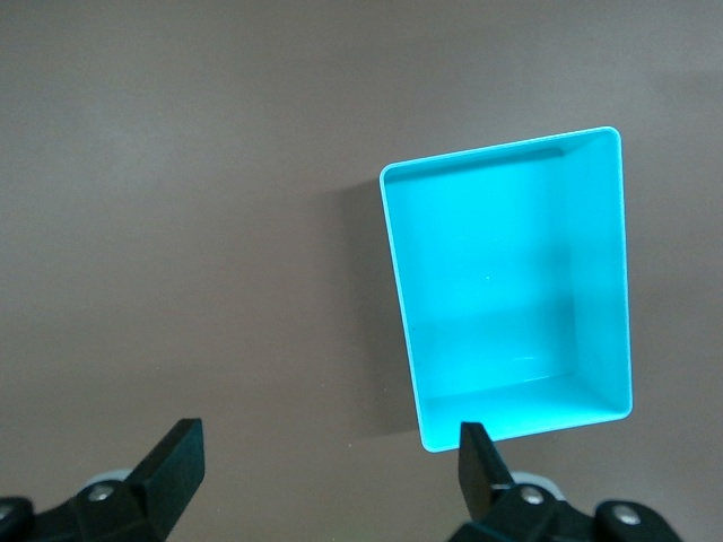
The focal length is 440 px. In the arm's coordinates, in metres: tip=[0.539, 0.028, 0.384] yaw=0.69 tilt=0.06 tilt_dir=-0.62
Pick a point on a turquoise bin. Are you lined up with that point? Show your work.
Turquoise bin: pixel (508, 232)
Spot straight below the gripper: (347, 265)
Gap right in the image ~ 0.200 m
Gap up in the image ~ 0.040 m
Image right, in the arm's axes = (cos(yaw), sin(yaw)) = (cos(0.69), sin(0.69)) = (0.771, 0.637)
Image up, in the arm's axes = (-sin(yaw), cos(yaw)) = (-0.637, 0.771)
Move = gap right * image right + gap up * image up = 0.200 * (0.771, 0.637) + 0.040 * (-0.637, 0.771) = (0.129, 0.158) m
New position = tip + move = (0.539, 0.028) + (0.129, 0.158) = (0.668, 0.186) m
Distance to move = sqrt(0.129**2 + 0.158**2) = 0.204 m
Lined up (within 0.02 m)? 0.204 >= 0.02, so no
